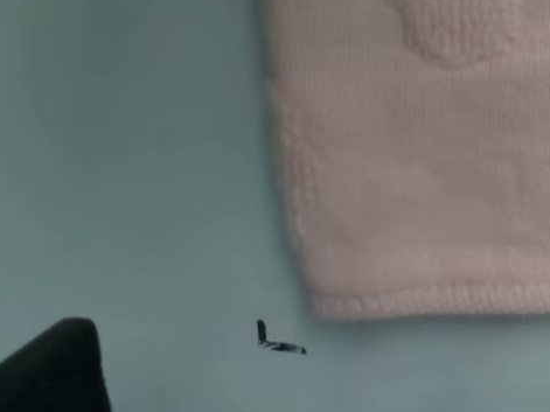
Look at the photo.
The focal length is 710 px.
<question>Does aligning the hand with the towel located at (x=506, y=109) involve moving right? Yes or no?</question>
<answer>Yes.</answer>
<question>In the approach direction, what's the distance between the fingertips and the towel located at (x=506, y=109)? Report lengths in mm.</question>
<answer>Around 35 millimeters.</answer>
